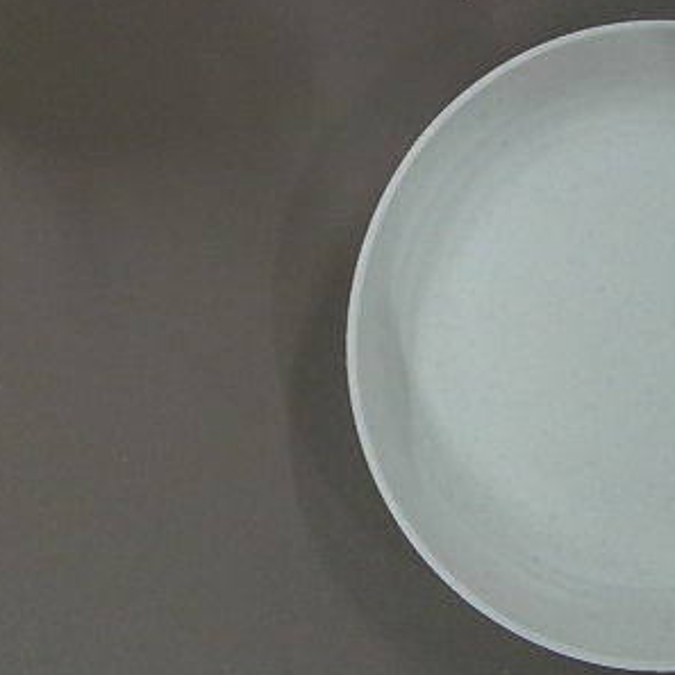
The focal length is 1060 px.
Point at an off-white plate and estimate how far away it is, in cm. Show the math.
Location: (662, 330)
Edge pixels: (662, 21), (662, 669)
Apparent span = 669 - 21 = 648 px
Actual span ≈ 20.3 cm
Depth = focal length × actual span / apparent span = 1060 × 20.3 / 648 = 33.2 cm
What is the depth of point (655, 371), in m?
0.352
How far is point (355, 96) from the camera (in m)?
0.359
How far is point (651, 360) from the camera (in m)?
0.352
